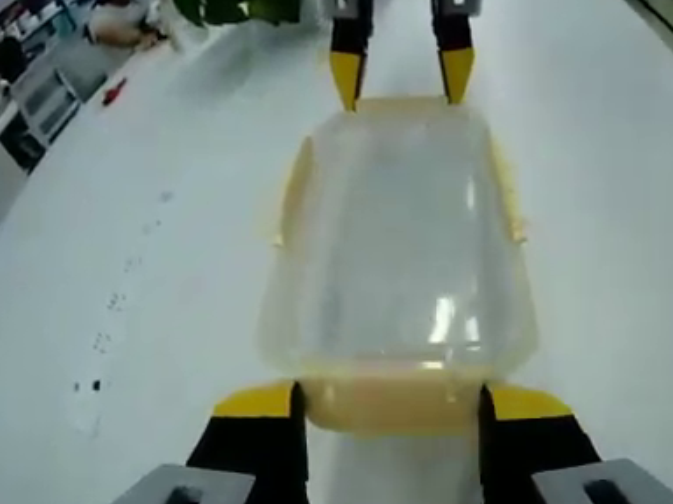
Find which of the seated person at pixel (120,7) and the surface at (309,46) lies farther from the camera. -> seated person at pixel (120,7)
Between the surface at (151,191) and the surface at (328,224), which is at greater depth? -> surface at (151,191)
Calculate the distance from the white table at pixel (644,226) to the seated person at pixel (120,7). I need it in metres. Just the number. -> 1.674
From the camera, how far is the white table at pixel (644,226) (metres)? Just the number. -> 0.199
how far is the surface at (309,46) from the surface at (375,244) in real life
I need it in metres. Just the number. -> 0.406
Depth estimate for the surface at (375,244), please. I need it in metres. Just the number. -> 0.211
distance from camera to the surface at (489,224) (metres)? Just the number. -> 0.198
